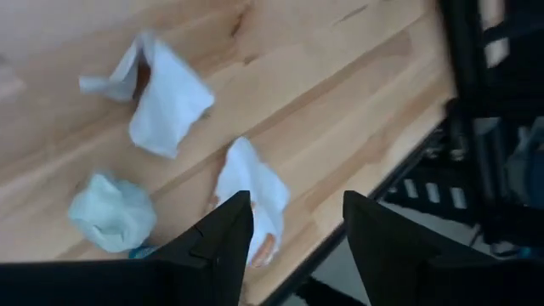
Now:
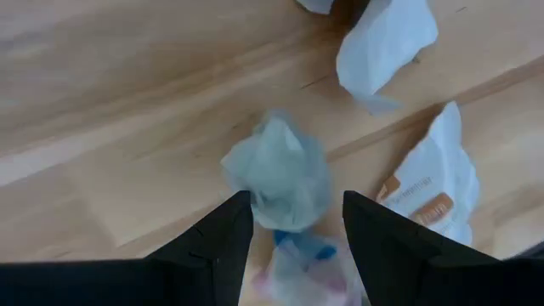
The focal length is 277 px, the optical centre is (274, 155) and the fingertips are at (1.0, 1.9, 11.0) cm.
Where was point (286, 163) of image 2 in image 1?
[109, 202]
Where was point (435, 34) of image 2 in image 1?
[212, 99]
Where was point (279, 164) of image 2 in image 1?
[104, 204]
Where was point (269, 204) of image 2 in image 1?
[107, 233]
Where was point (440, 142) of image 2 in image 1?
[238, 164]
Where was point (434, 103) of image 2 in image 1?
[231, 139]
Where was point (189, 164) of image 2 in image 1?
[41, 220]
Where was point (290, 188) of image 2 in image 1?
[117, 217]
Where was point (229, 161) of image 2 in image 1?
[72, 210]
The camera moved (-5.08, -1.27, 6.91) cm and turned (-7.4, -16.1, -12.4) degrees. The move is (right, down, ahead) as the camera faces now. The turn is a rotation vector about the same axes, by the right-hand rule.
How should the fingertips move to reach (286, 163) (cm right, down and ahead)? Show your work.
Same point in image 1: (109, 202)
Lens distortion: small
Without the rotation = (109, 202) rotated by (7.4, 16.1, 12.4) degrees = (200, 138)
Disparity in x = 200 − 286 = -86 px
Pixels from centre = 200 − 274 = -74 px
Depth = (focal length × move right − pixels from centre × move ahead) ÷ disparity = (277 × (-5.08) − (-74) × 6.91) ÷ (-86) = (-1407.16 − (-511.34)) ÷ (-86) = -895.82 ÷ (-86) = 10.4 cm
Right of the camera = (x − centre x) × depth ÷ focal length = (286 − 274) × 10.4 ÷ 277 = 0.5 cm
Down from the camera = (y − centre y) × depth ÷ focal length = (163 − 155) × 10.4 ÷ 277 = 0.3 cm
From the fingertips = (right, down, depth) − fingertips = (0.5, 0.3, 10.4) − (1.0, 1.9, 11.0) = (-0.5, -1.6, -0.6) cm
Between the fingers? maybe
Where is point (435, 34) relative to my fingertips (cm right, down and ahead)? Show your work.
Same point in image 1: (212, 99)
Lens distortion: small
Without the rotation = (212, 99) rotated by (7.4, 16.1, 12.4) degrees = (307, 58)
Disparity in x = 307 − 435 = -128 px
Pixels from centre = 307 − 274 = 33 px
Depth = (focal length × move right − pixels from centre × move ahead) ÷ disparity = (277 × (-5.08) − 33 × 6.91) ÷ (-128) = (-1407.16 − 228.03) ÷ (-128) = -1635.19 ÷ (-128) = 12.8 cm
Right of the camera ≈ 7.6 cm
Down from the camera ≈ -5.7 cm
From the fingertips = (right, down, depth) − fingertips = (7.6, -5.7, 12.8) − (1.0, 1.9, 11.0) = (6.6, -7.6, 1.8) cm
Between the fingers? no
